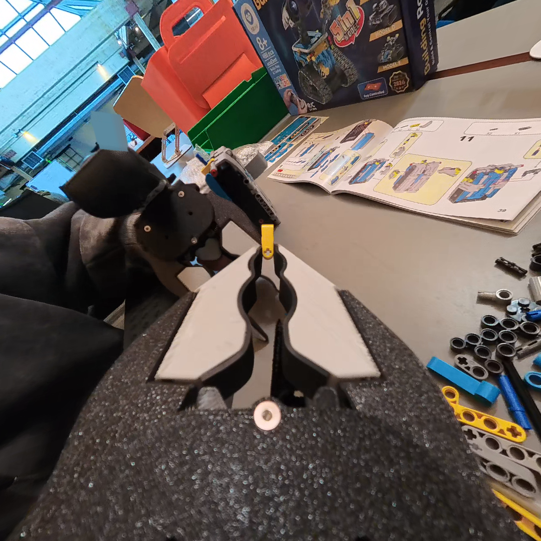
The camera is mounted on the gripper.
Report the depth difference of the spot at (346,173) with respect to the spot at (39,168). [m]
Around -4.307 m, I think.

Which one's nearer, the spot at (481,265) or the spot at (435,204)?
The spot at (481,265), I think.

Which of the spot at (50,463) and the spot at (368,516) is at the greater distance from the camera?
Probably the spot at (50,463).

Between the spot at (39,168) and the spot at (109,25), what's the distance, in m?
About 3.142 m.

